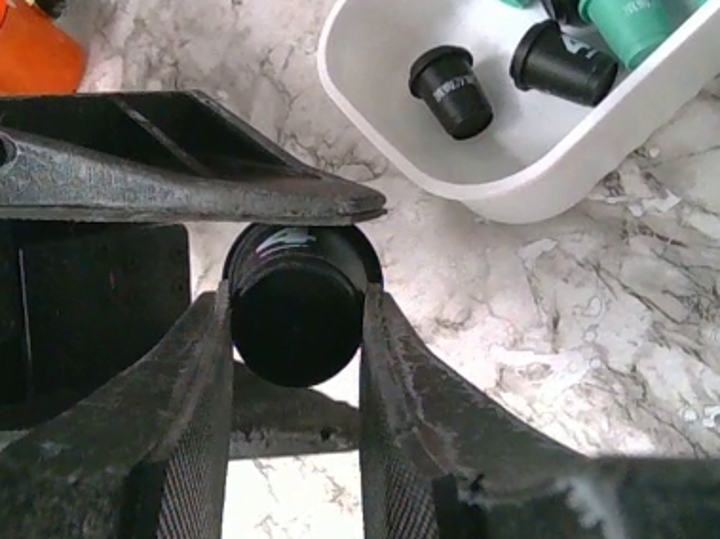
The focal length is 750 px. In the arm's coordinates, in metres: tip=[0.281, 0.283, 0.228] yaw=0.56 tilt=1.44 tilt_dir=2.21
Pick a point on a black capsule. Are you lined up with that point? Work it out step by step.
Black capsule: at (297, 298)
Where the gripper would land if lowered vertically: (279, 313)
Error right in the picture ≈ 0.008 m
Error up in the picture ≈ -0.002 m
Picture right, in the arm's axes = (cos(yaw), sin(yaw)) = (cos(0.56), sin(0.56)) = (0.847, 0.531)
Picture up, in the arm's axes = (-sin(yaw), cos(yaw)) = (-0.531, 0.847)
Move = error right * picture right + error up * picture up = 0.008 * (0.847, 0.531) + (-0.002) * (-0.531, 0.847) = (0.008, 0.003) m
Goal = tip + move = (0.281, 0.283) + (0.008, 0.003) = (0.289, 0.286) m
Distance to move = sqrt(0.008^2 + 0.003^2) = 0.009 m
Lined up (within 0.02 m)? 0.009 < 0.02, so yes
